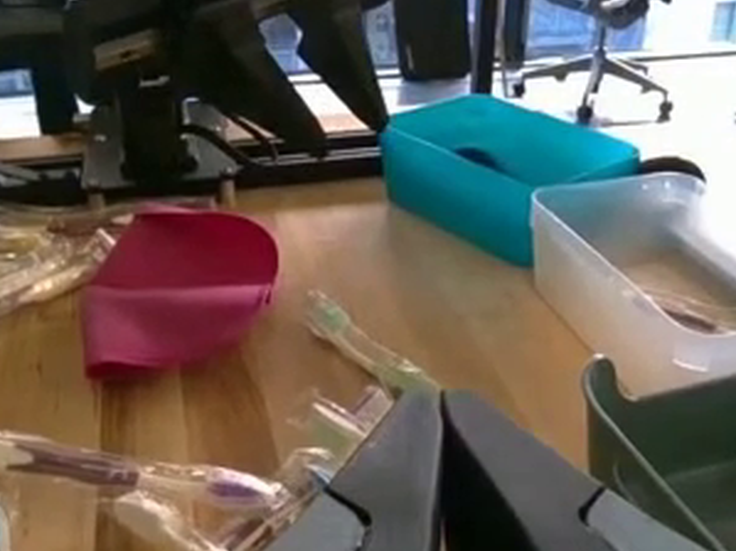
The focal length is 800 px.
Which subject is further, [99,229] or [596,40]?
[596,40]

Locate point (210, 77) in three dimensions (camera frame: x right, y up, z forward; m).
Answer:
(-0.071, 0.089, 0.361)

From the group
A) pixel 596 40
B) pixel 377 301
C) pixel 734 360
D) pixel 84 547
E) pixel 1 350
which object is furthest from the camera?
pixel 596 40

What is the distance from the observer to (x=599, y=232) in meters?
0.55

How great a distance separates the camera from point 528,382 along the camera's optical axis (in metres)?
0.46

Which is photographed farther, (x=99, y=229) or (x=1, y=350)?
(x=99, y=229)

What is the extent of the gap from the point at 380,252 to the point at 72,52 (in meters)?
0.31

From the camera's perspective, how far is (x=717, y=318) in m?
0.49

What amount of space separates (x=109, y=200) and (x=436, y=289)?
288 mm

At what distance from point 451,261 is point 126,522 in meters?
0.31

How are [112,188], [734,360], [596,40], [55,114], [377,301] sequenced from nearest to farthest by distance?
[734,360] → [377,301] → [112,188] → [55,114] → [596,40]

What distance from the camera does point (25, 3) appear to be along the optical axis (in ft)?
3.34

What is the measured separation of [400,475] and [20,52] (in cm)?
103.5

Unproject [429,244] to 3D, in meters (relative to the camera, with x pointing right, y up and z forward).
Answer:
(0.047, 0.023, 0.608)

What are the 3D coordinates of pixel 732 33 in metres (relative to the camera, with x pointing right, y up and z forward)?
(1.802, 1.198, 3.921)

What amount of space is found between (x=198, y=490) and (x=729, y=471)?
0.832 ft

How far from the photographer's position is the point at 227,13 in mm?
340

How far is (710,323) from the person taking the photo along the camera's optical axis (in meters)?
0.48

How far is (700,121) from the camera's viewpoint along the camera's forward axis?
3.35 metres

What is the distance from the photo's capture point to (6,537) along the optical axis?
34.6cm

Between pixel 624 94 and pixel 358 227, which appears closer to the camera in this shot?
pixel 358 227

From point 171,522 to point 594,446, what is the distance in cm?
18.3

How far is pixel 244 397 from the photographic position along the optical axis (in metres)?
0.44
